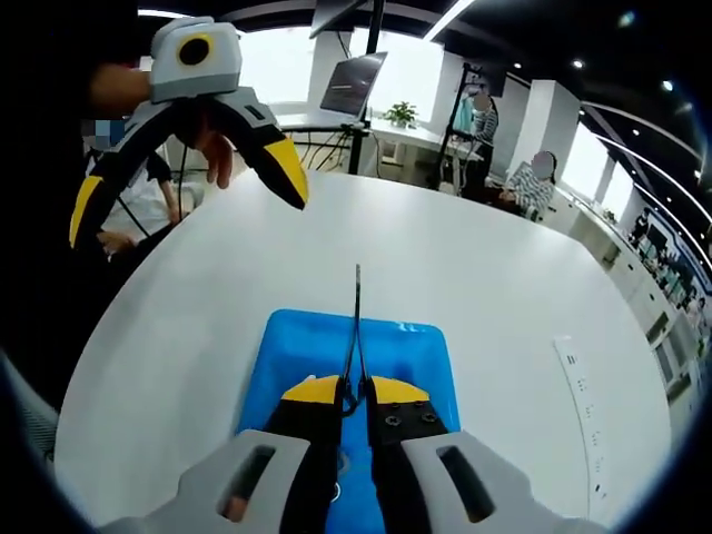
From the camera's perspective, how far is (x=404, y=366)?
180mm

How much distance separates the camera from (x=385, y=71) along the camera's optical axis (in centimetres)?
273.8

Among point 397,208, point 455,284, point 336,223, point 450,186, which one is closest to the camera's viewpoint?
point 455,284

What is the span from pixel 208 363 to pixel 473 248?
0.404 m

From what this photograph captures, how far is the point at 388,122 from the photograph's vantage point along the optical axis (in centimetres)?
248.7

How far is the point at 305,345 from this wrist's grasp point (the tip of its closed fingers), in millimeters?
61

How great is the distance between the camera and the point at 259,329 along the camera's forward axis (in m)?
0.196

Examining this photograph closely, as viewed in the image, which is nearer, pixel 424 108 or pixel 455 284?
pixel 455 284

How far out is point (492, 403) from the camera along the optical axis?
16.5 centimetres

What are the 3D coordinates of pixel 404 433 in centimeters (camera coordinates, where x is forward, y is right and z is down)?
(6.1, 1.5, 5.1)

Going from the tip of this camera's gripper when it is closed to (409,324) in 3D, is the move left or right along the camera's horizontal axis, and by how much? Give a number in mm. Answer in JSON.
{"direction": "right", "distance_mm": 34}

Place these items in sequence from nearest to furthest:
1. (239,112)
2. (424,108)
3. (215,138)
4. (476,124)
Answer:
(239,112), (215,138), (476,124), (424,108)

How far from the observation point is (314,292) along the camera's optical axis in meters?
0.243

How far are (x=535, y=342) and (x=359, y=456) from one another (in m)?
0.248

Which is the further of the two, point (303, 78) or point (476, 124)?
point (303, 78)

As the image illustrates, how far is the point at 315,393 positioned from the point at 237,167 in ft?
11.042

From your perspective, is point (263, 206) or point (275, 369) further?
point (263, 206)

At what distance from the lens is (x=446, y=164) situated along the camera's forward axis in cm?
191.8

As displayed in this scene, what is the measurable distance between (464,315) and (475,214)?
1.152ft

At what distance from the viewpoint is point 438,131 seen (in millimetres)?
3268

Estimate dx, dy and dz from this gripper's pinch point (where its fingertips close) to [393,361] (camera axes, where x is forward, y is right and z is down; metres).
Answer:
(0.055, 0.025, 0.011)

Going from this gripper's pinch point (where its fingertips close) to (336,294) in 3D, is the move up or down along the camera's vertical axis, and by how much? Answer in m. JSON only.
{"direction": "up", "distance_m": 0.038}

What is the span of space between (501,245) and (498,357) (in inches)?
10.90

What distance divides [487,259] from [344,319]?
0.989 ft

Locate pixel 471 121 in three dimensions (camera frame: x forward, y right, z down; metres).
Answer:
(1.262, 0.800, -1.054)

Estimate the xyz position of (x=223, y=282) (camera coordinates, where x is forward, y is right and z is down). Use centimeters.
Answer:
(23.0, -14.8, 1.1)

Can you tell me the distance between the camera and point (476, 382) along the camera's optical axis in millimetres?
183
